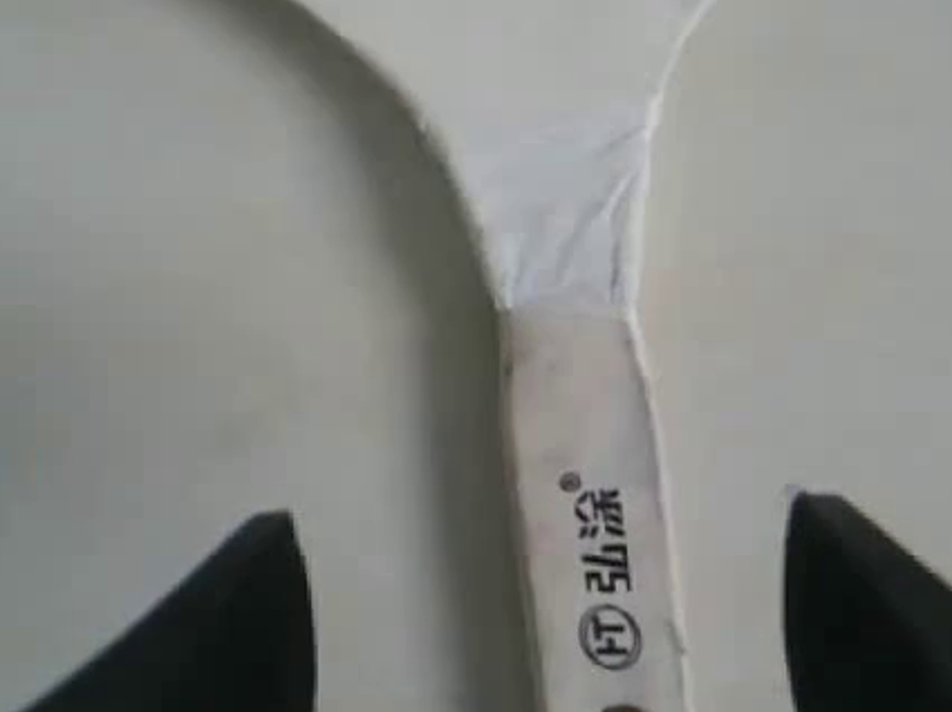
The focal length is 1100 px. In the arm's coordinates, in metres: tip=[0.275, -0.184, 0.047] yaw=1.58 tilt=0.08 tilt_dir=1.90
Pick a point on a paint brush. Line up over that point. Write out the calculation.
Paint brush: pixel (574, 251)
Where the gripper would land: (520, 385)
Offset right in the image ~ 0.008 m
Offset up in the image ~ 0.020 m
Image right, in the arm's axes = (cos(yaw), sin(yaw)) = (cos(1.58), sin(1.58)) = (-0.009, 1.000)
Image up, in the arm's axes = (-sin(yaw), cos(yaw)) = (-1.000, -0.009)
Move = offset right * image right + offset up * image up = 0.008 * (-0.009, 1.000) + 0.020 * (-1.000, -0.009) = (-0.020, 0.008) m
Target = tip + move = (0.275, -0.184) + (-0.020, 0.008) = (0.255, -0.176) m
Length of the move = sqrt((-0.020)**2 + 0.008**2) = 0.022 m
Lined up already (within 0.02 m)? 0.022 >= 0.02, so no
